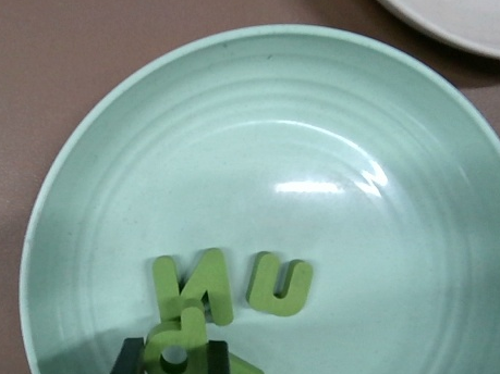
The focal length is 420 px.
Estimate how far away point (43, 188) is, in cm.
14.8
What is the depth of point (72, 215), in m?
0.161
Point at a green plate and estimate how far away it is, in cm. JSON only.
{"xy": [311, 145], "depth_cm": 17.8}
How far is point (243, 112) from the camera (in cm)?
17.2
